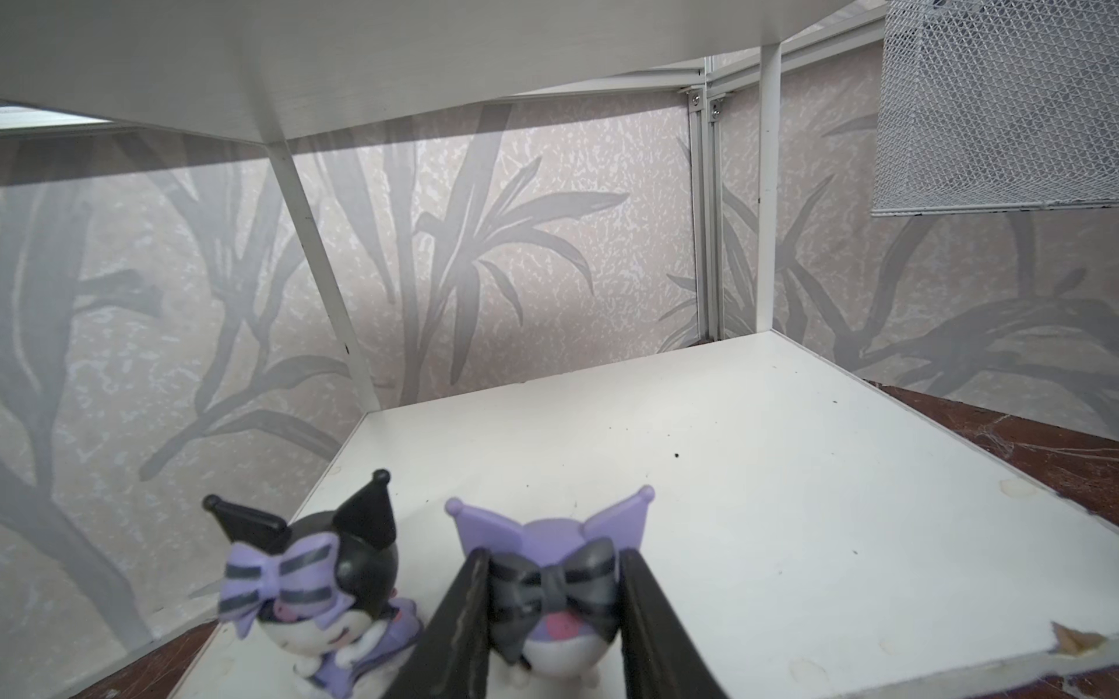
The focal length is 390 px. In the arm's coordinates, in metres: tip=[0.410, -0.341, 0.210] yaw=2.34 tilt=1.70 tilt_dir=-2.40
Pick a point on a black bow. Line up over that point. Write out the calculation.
Black bow: at (589, 579)
Where the gripper would land: (554, 575)
Offset right in the picture: about 0.008 m
Offset up in the picture: about -0.008 m
Picture right, in the arm's axes = (cos(yaw), sin(yaw)) = (cos(2.34), sin(2.34)) = (-0.696, 0.718)
Picture up, in the arm's axes = (-sin(yaw), cos(yaw)) = (-0.718, -0.696)
Move = offset right * picture right + offset up * picture up = 0.008 * (-0.696, 0.718) + (-0.008) * (-0.718, -0.696) = (0.000, 0.011) m
New position = tip + move = (0.410, -0.341) + (0.000, 0.011) = (0.410, -0.330) m
Distance to move = sqrt(0.000^2 + 0.011^2) = 0.011 m
Lined up to begin with (within 0.02 m)? 0.011 < 0.02, so yes
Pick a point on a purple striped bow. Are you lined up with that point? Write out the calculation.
Purple striped bow: at (307, 570)
Where the gripper would land: (554, 575)
Offset right in the picture: about -0.057 m
Offset up in the picture: about 0.000 m
Picture right, in the arm's axes = (cos(yaw), sin(yaw)) = (cos(2.34), sin(2.34)) = (-0.696, 0.718)
Picture up, in the arm's axes = (-sin(yaw), cos(yaw)) = (-0.718, -0.696)
Move = offset right * picture right + offset up * picture up = -0.057 * (-0.696, 0.718) + 0.000 * (-0.718, -0.696) = (0.040, -0.041) m
New position = tip + move = (0.410, -0.341) + (0.040, -0.041) = (0.450, -0.382) m
Distance to move = sqrt(0.040^2 + (-0.041)^2) = 0.057 m
Lined up (within 0.02 m)? 0.057 >= 0.02, so no
